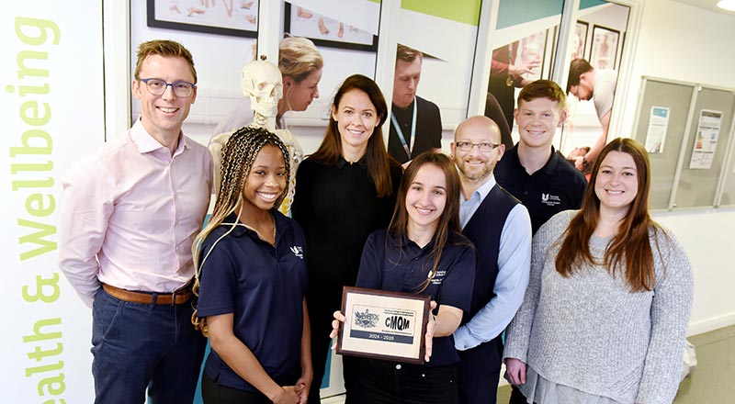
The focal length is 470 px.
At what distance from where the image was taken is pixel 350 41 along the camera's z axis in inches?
113

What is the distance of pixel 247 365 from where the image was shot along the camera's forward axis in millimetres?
1572

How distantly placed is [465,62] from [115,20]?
7.20 feet

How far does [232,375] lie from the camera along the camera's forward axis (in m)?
1.62

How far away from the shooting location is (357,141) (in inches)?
83.0

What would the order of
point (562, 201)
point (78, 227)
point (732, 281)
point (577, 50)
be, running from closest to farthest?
1. point (78, 227)
2. point (562, 201)
3. point (577, 50)
4. point (732, 281)

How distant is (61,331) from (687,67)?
5.35m

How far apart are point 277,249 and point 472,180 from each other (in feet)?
2.91

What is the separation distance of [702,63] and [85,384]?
5603mm

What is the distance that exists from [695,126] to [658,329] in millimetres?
3772

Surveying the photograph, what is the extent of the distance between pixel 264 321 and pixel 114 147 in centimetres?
86

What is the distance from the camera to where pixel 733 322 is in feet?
18.1

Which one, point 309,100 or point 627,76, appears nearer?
point 309,100

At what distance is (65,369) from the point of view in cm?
238

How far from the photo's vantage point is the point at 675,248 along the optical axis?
178cm

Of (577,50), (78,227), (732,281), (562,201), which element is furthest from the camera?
(732,281)

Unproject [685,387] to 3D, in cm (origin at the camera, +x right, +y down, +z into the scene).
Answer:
(268, 157, 400)

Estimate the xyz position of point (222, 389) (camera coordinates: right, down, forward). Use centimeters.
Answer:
(-49, 64, 162)

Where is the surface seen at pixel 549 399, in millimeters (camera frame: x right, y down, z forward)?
(757, 822, 1970)

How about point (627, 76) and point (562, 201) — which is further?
point (627, 76)

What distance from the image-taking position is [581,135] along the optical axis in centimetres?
404

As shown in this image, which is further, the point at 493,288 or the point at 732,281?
the point at 732,281

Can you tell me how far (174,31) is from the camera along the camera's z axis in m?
2.36
